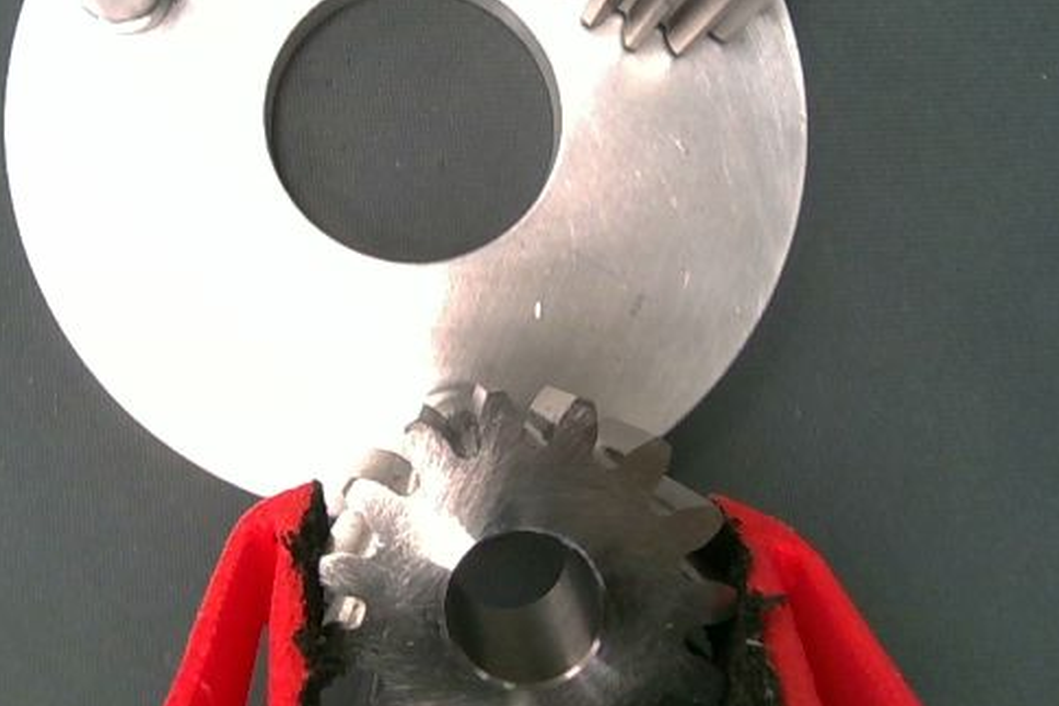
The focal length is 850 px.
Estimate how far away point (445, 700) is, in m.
0.080
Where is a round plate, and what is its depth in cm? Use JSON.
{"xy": [217, 307], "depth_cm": 13.7}
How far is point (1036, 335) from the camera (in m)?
0.151
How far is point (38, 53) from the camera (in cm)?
13.7
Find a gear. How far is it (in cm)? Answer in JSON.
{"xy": [517, 624], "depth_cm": 8.7}
